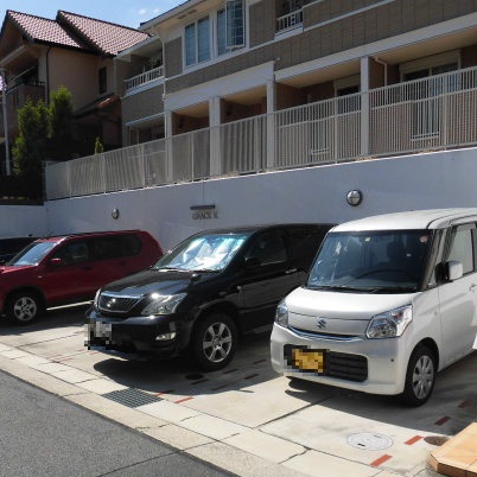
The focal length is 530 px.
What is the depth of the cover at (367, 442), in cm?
386.3
